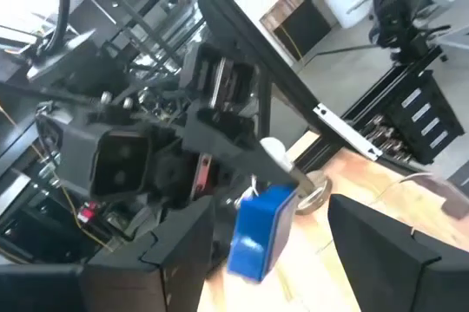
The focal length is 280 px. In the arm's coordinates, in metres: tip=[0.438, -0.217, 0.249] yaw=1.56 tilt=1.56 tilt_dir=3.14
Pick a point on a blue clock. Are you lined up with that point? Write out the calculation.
Blue clock: at (262, 233)
Spot straight below the gripper: below the picture
Gap right in the picture ≈ -0.014 m
Gap up in the picture ≈ 0.008 m
Picture right, in the arm's axes = (cos(yaw), sin(yaw)) = (cos(1.56), sin(1.56)) = (0.011, 1.000)
Picture up, in the arm's axes = (-sin(yaw), cos(yaw)) = (-1.000, 0.011)
Move = gap right × picture right + gap up × picture up = -0.014 × (0.011, 1.000) + 0.008 × (-1.000, 0.011) = (-0.008, -0.014) m
Target = tip + move = (0.438, -0.217) + (-0.008, -0.014) = (0.430, -0.231) m
Length of the move = √((-0.008)² + (-0.014)²) = 0.016 m
Lined up (within 0.02 m)? 0.016 < 0.02, so yes
